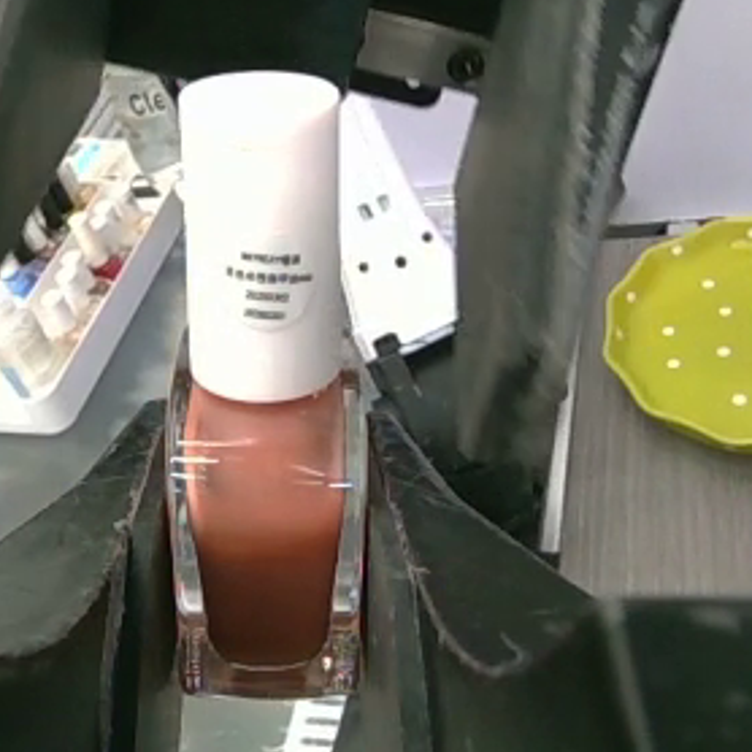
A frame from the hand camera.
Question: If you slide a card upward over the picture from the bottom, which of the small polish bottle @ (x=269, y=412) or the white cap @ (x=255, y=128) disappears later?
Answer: the white cap

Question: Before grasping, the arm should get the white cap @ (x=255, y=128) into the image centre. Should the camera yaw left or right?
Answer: left

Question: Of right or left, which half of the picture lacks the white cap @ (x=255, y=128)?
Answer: right

